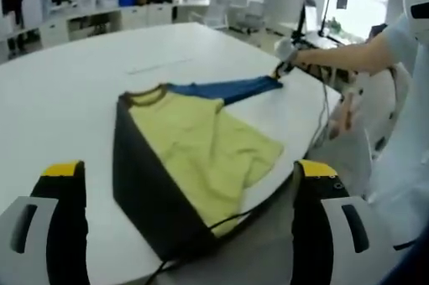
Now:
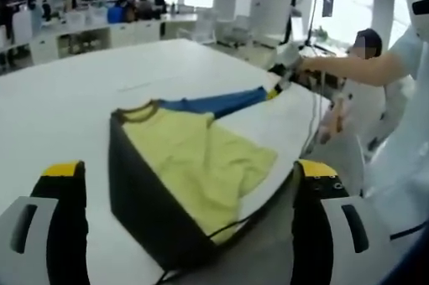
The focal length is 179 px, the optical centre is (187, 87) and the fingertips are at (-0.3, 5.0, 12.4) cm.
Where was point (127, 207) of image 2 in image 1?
[130, 193]
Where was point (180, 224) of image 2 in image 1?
[182, 214]
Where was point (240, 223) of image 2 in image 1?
[242, 216]
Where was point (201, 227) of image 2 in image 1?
[202, 218]
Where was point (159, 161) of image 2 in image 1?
[165, 147]
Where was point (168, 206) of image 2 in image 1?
[171, 194]
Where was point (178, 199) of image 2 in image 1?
[181, 188]
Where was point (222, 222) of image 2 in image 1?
[224, 214]
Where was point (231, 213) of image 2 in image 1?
[234, 204]
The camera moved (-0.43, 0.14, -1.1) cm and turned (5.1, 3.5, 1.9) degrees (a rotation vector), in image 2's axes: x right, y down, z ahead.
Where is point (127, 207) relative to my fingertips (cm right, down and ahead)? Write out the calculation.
Same point in image 1: (130, 193)
Lens distortion: too large to triangulate
Depth by eye ≈ 24.6 cm
Right of the camera ≈ -10.5 cm
Down from the camera ≈ 21.0 cm
Offset = (right, down, depth) − fingertips = (-10.5, 21.0, 24.6) − (-0.3, 5.0, 12.4) = (-10.2, 16.0, 12.2) cm
Between the fingers? no
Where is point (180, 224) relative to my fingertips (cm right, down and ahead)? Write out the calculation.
Same point in image 1: (182, 214)
Lens distortion: too large to triangulate
Depth by eye ≈ 22.7 cm
Right of the camera ≈ -1.1 cm
Down from the camera ≈ 22.3 cm
Offset = (right, down, depth) − fingertips = (-1.1, 22.3, 22.7) − (-0.3, 5.0, 12.4) = (-0.8, 17.3, 10.3) cm
Between the fingers? no
